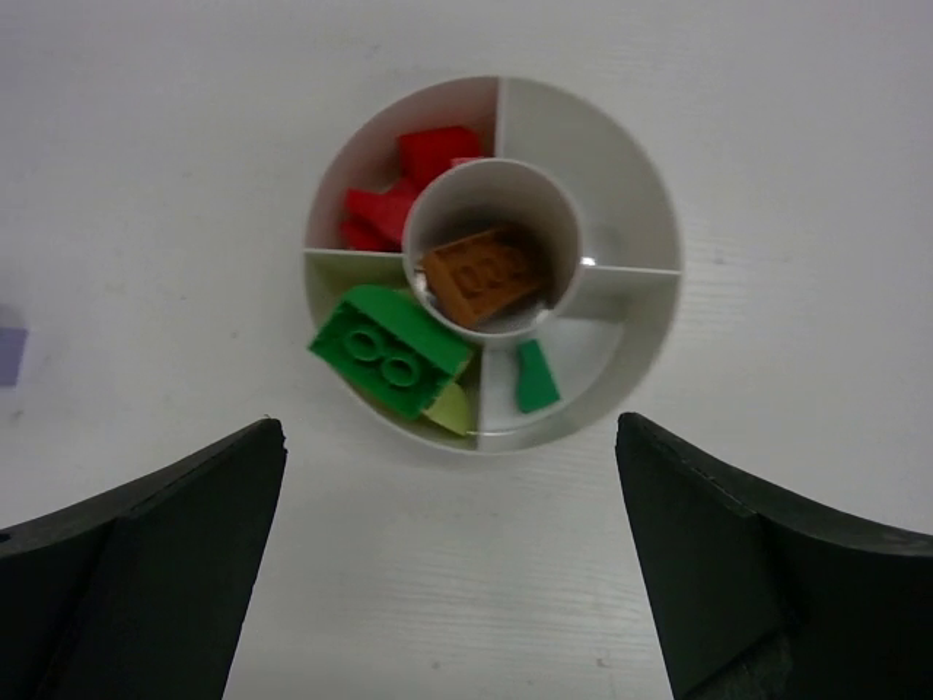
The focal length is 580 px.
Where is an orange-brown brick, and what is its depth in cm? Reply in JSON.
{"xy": [481, 273], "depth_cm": 23.5}
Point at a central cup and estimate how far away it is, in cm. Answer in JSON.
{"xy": [487, 193], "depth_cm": 21.7}
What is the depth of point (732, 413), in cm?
31.1
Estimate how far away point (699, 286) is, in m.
0.31
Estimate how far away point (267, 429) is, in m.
0.14
